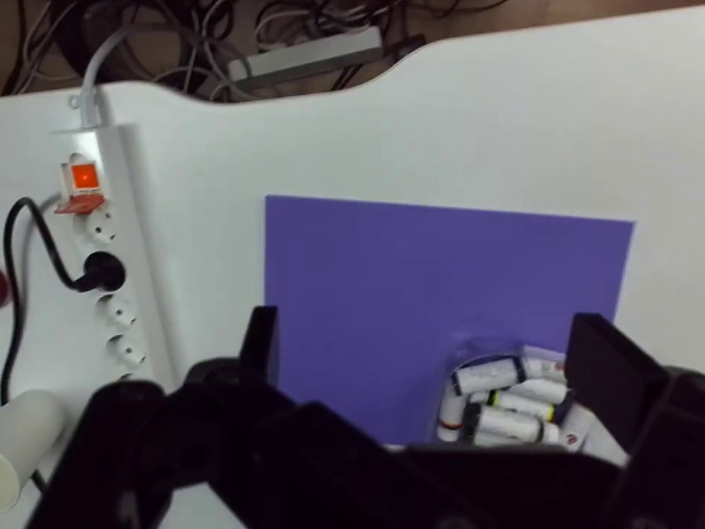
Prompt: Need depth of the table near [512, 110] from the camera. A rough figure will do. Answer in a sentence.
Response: The table near [512, 110] sits about 457 mm away.

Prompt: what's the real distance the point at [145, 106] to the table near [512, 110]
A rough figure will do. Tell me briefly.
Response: Approximately 317 mm.

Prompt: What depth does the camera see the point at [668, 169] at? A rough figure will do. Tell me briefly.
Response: Around 465 mm.

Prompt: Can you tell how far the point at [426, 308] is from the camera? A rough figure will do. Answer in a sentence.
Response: It's roughly 511 mm from the lens.

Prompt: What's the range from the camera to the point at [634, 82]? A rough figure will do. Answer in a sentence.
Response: It's about 446 mm away.

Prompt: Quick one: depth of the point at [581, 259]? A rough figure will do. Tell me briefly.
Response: 491 mm.

